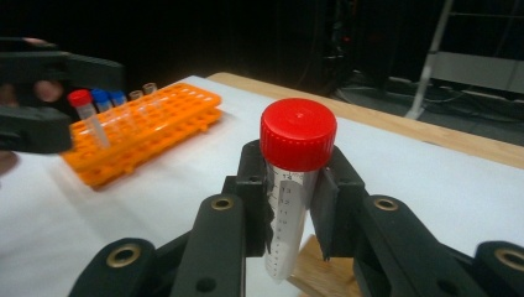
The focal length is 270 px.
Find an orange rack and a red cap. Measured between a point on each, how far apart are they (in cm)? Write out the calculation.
Orange rack: pixel (146, 125), depth ≈ 39.7 cm
Red cap: pixel (299, 121), depth ≈ 6.1 cm
Gap in the image plane ≈ 18.1 cm
Depth gap = 39.7 - 6.1 = 33.6 cm
Straight-line distance = √(gap in the image plane² + depth gap²) = √(18.1² + 33.6²) = 38.2 cm
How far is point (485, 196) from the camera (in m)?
0.31
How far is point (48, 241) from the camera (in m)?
0.29
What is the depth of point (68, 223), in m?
0.31
